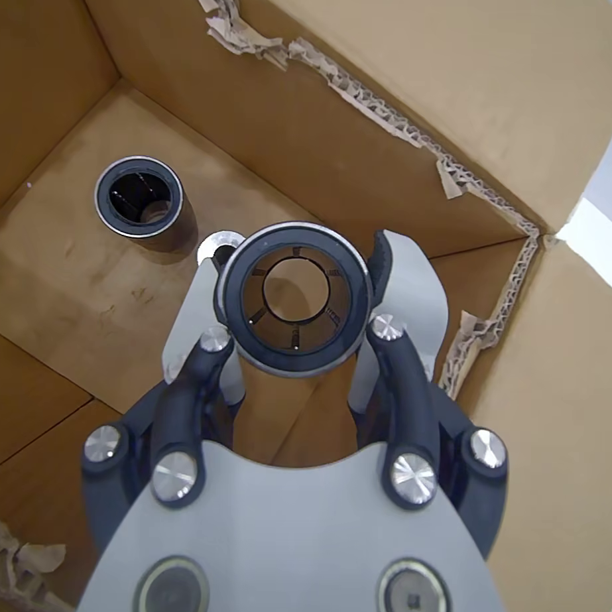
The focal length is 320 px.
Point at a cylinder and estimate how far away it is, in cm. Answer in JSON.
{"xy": [140, 197], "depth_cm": 22.1}
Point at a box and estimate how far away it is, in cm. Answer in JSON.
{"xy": [49, 59], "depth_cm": 19.3}
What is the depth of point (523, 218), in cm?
14.4
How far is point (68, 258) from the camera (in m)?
0.237
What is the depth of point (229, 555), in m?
0.048
